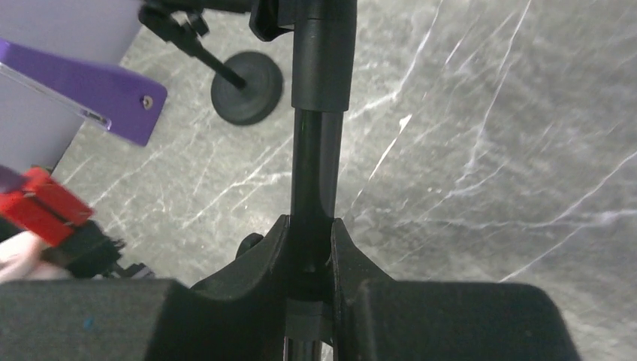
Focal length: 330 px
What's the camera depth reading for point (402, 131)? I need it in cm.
41.3
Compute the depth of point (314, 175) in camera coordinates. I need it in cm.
12.0
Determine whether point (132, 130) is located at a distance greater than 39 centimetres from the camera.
yes
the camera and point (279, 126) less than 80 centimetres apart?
yes
